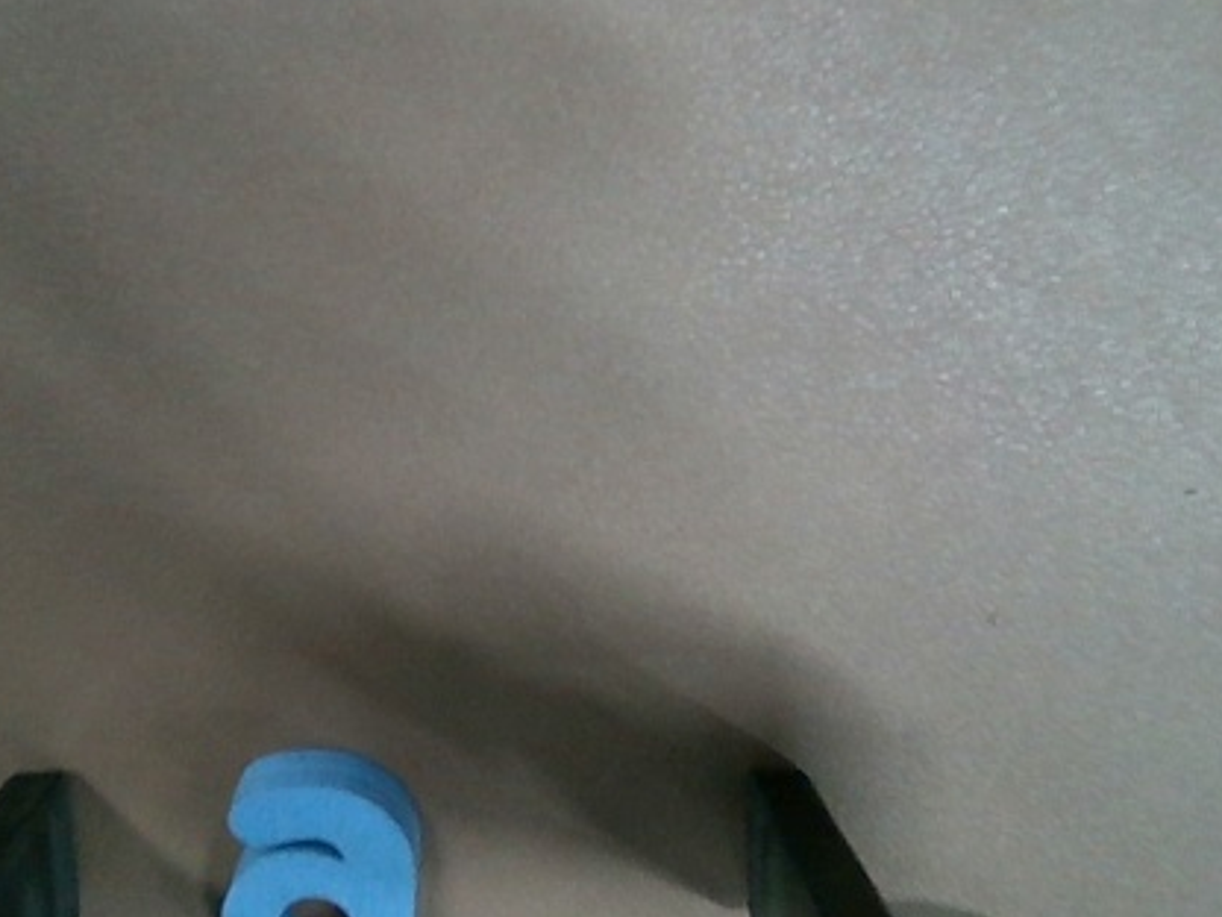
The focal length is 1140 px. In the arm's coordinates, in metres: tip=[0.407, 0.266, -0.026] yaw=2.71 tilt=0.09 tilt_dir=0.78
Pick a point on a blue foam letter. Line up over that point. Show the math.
Blue foam letter: pixel (324, 827)
Spot straight below the gripper: (410, 783)
Offset right in the picture ~ -0.007 m
Offset up in the picture ~ 0.011 m (measured in the arm's xy plane; from this camera angle, the point appears below the landing spot)
Picture right, in the arm's axes = (cos(yaw), sin(yaw)) = (cos(2.71), sin(2.71)) = (-0.908, 0.418)
Picture up, in the arm's axes = (-sin(yaw), cos(yaw)) = (-0.418, -0.908)
Move = offset right * picture right + offset up * picture up = -0.007 * (-0.908, 0.418) + 0.011 * (-0.418, -0.908) = (0.002, -0.013) m
Goal = tip + move = (0.407, 0.266) + (0.002, -0.013) = (0.409, 0.253) m
Length of the move = sqrt(0.002**2 + (-0.013)**2) = 0.013 m
Lined up before moving (within 0.02 m)? 0.013 < 0.02, so yes
